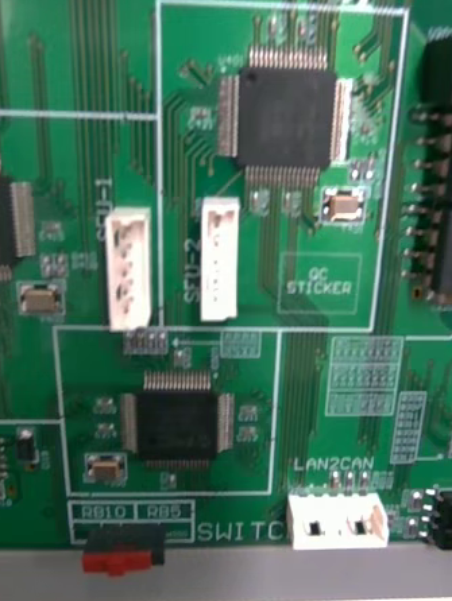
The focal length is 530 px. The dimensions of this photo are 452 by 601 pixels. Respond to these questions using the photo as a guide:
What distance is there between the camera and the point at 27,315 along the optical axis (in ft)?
0.201

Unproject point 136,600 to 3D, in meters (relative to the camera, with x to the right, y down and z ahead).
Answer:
(-0.013, 0.043, 0.076)

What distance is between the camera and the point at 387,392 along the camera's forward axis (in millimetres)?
66

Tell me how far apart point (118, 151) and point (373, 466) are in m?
0.051

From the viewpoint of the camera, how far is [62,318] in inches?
2.42

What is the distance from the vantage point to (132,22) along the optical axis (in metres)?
0.051

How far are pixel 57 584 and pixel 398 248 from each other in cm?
6.4

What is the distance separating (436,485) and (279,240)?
0.041 meters

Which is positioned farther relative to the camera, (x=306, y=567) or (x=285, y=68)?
(x=306, y=567)

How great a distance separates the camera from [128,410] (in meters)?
0.066

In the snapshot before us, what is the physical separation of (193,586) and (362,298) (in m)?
0.048

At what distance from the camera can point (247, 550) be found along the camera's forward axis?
7.4 centimetres

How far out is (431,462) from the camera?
0.070 meters

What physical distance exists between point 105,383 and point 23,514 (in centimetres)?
2.3

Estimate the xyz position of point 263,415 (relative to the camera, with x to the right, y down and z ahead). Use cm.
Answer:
(0.5, 1.4, 6.7)

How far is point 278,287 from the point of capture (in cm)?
6.1

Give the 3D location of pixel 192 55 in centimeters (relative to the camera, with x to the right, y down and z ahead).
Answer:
(-0.3, -2.5, 5.2)

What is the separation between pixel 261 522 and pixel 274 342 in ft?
0.087

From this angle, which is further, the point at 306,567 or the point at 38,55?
the point at 306,567

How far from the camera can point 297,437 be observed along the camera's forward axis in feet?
0.223
